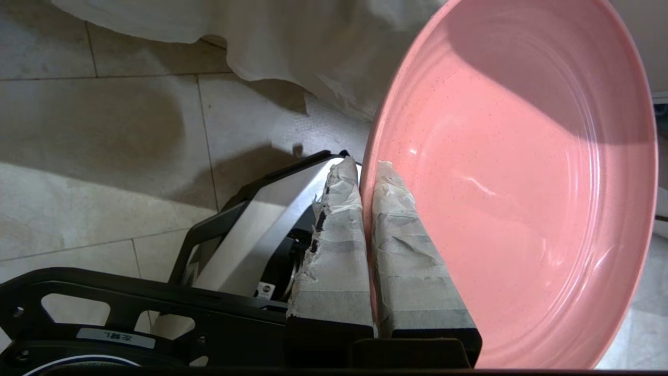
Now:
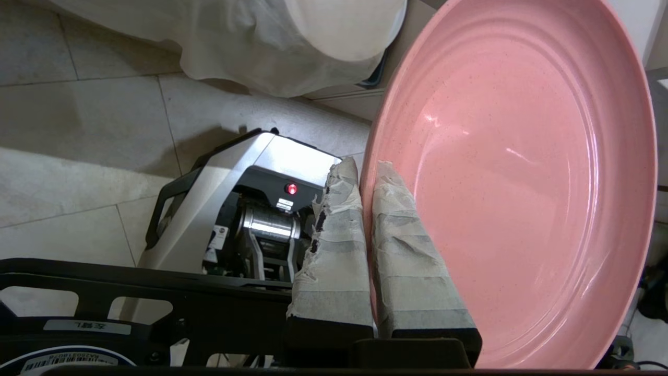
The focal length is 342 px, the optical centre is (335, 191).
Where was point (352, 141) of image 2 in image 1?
hidden
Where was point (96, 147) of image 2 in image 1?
[112, 164]
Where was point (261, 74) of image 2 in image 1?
[348, 72]
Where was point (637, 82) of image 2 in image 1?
moved
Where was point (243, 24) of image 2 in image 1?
out of view
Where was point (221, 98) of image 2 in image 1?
[273, 109]
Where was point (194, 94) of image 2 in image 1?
[241, 102]
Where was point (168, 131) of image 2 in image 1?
[204, 148]
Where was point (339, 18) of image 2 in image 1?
out of view
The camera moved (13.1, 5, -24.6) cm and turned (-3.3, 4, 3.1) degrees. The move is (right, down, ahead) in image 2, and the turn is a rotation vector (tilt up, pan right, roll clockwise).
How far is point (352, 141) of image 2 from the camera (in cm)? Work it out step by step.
Same point in image 1: hidden, so can't triangulate
Depth ≈ 122.2 cm
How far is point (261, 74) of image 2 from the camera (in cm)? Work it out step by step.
Same point in image 1: (348, 72)
Lens distortion: small
Corrected for the turn = (348, 72) rotated by (3.3, -4, -3.1) degrees = (317, 49)
Parallax in x = 317 - 261 = 56 px
Pixels from centre = 317 - 335 = -18 px
Depth = (focal length × move right - pixels from centre × move ahead) / parallax = (342 × 13.1 - (-18) × (-24.6)) / 56 = (4480.2 - 442.8) / 56 = 4037.4 / 56 = 72.1 cm
